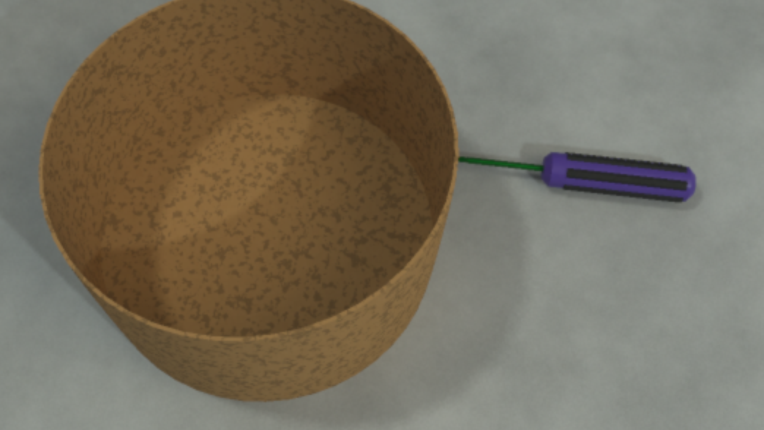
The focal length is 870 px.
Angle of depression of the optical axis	63°
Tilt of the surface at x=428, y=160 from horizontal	87°
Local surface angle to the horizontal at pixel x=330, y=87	87°
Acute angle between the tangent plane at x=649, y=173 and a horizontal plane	8°
